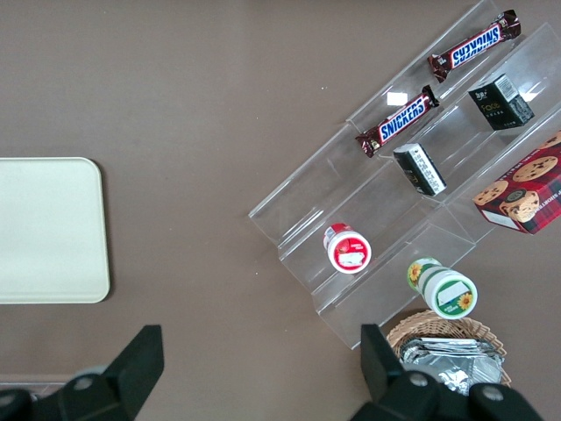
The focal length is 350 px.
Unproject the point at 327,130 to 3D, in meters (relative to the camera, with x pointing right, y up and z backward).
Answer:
(0.069, 0.130, -0.579)

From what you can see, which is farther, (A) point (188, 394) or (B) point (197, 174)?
(A) point (188, 394)

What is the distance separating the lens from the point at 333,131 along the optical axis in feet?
1.901

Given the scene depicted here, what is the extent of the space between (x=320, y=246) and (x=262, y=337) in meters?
0.202

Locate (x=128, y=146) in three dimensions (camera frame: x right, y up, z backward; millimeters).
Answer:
(-264, 104, -586)

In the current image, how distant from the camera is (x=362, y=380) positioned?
679 mm

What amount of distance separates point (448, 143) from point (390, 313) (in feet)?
0.959

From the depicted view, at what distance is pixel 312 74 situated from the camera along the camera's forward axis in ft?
1.859

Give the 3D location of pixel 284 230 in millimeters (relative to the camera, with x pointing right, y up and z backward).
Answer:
(-2, -38, -600)

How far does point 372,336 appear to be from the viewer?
12.8 cm

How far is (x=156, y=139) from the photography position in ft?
1.915

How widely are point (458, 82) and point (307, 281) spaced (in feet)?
1.305

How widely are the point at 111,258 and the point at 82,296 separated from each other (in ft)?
0.289

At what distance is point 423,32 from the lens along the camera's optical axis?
558mm

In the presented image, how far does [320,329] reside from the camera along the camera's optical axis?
2.065ft

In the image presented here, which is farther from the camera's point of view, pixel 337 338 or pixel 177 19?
pixel 337 338

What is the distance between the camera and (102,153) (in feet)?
1.929

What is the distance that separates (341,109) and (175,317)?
46.7 cm

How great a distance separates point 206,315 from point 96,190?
11.31 inches

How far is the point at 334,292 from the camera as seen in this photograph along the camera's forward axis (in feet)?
1.760
